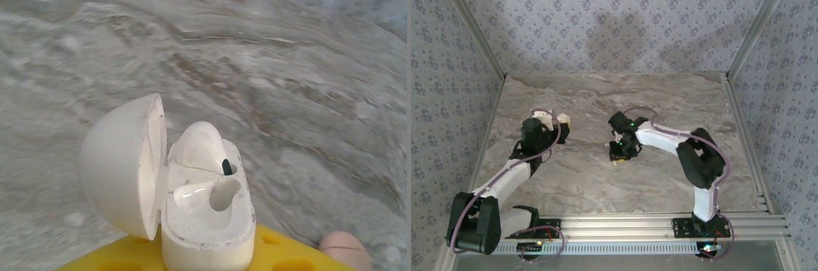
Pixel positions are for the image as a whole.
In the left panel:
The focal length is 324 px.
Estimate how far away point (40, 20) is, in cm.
30.9
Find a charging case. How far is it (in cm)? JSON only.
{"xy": [205, 227], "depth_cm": 6.5}
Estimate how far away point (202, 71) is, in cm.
36.3
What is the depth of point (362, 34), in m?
0.609
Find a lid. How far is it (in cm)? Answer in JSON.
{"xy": [120, 166], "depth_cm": 6.3}
